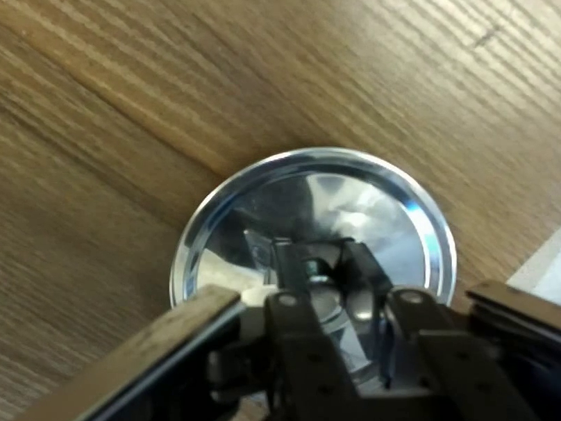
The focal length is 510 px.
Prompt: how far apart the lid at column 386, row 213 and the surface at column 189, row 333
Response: approx 9.0 centimeters

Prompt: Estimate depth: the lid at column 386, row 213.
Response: About 17.5 centimeters from the camera.

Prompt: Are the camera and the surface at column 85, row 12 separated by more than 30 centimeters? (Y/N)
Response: N

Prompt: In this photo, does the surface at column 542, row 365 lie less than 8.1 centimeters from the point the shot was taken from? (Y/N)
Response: N

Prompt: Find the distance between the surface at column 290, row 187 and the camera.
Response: It's about 16.9 centimeters away.

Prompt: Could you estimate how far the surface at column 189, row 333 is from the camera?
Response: 10.9 centimeters or so.

